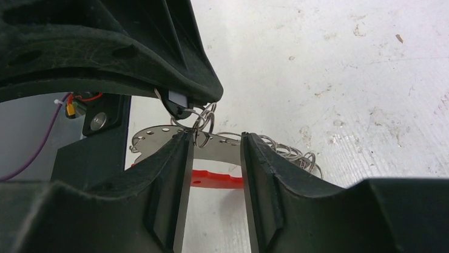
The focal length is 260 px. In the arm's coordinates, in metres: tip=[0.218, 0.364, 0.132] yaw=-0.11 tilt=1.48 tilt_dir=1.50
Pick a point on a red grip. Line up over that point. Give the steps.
Red grip: pixel (206, 179)
Where the gripper would land: (216, 138)
Gap right in the picture ≈ -0.039 m
Gap up in the picture ≈ 0.003 m
Picture right, in the arm's axes = (cos(yaw), sin(yaw)) = (cos(-0.11), sin(-0.11)) = (0.994, -0.110)
Picture up, in the arm's axes = (-sin(yaw), cos(yaw)) = (0.110, 0.994)
Move = gap right × picture right + gap up × picture up = -0.039 × (0.994, -0.110) + 0.003 × (0.110, 0.994) = (-0.038, 0.007) m
Goal = tip + move = (0.218, 0.364) + (-0.038, 0.007) = (0.180, 0.371) m
Distance to move = √((-0.038)² + 0.007²) = 0.039 m
Lined up already (within 0.02 m)? 0.039 ≥ 0.02, so no
